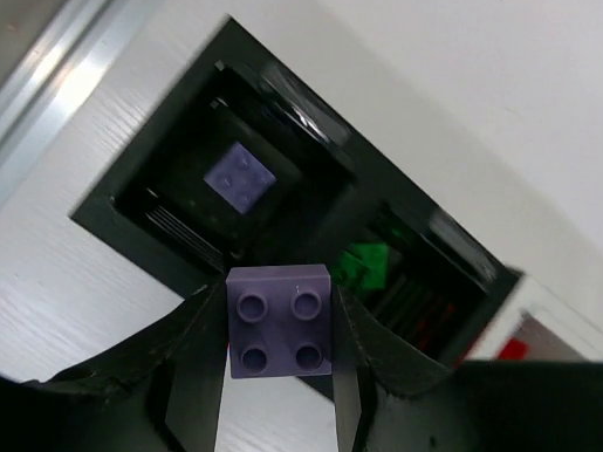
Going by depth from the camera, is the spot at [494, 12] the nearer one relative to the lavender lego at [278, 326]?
no
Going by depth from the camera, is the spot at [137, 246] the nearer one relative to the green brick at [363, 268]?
yes
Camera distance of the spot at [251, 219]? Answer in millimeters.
313 mm
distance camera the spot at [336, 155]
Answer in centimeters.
20.5 cm
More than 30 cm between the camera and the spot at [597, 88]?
yes
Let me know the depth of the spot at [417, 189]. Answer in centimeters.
21.5 cm
